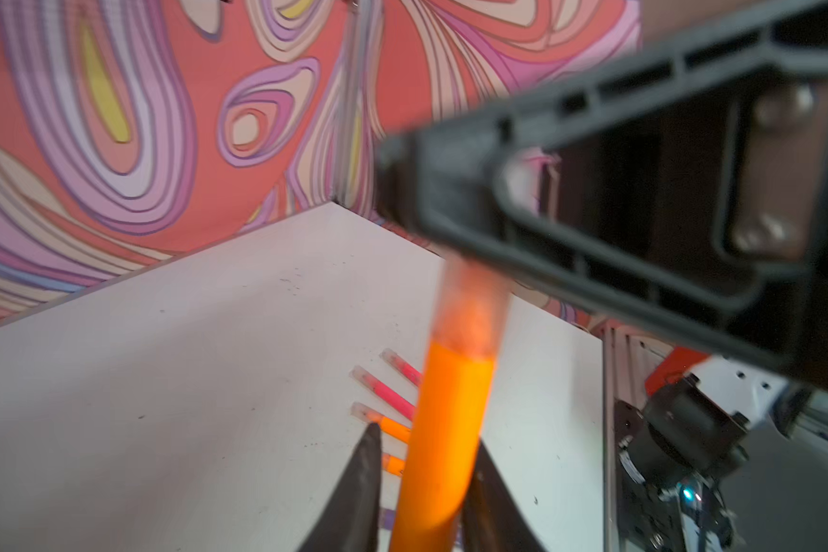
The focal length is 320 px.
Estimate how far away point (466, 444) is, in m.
0.07
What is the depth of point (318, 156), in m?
0.79
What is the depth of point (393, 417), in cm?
40.5
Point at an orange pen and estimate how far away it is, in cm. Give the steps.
Location: (423, 535)
Edge pixels: (417, 403), (483, 416)
Apparent size = sqrt((483 - 417)^2 + (416 - 403)^2) = 67 px
Physical size: about 1.4 cm
Distance = focal length * physical size / apparent size = 320 * 1.4 / 67 = 6.7 cm
